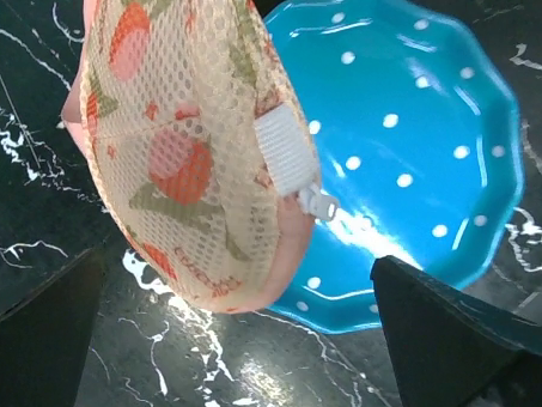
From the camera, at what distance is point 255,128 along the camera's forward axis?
0.11 m

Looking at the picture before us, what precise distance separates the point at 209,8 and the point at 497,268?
10.59 inches

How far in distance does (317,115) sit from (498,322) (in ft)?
0.68

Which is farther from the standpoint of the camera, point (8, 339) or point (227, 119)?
point (227, 119)

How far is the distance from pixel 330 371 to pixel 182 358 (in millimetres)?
98

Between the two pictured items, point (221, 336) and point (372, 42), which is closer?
point (372, 42)

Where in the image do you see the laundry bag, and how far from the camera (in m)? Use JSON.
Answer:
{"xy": [192, 129], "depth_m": 0.120}

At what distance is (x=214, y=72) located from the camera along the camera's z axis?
10.8cm

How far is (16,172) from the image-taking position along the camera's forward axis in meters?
0.29

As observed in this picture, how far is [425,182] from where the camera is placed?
289 mm

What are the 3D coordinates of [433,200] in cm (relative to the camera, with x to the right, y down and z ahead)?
(9.9, -0.2, 29.0)

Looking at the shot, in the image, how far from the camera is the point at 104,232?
0.967 ft

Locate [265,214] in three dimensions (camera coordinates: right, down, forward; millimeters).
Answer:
(-2, 3, 122)

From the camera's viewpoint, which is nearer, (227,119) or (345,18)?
(227,119)

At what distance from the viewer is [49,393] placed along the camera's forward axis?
0.10 m

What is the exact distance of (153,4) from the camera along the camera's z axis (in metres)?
0.12

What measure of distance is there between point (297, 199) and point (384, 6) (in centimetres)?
19.2

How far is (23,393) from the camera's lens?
0.09m
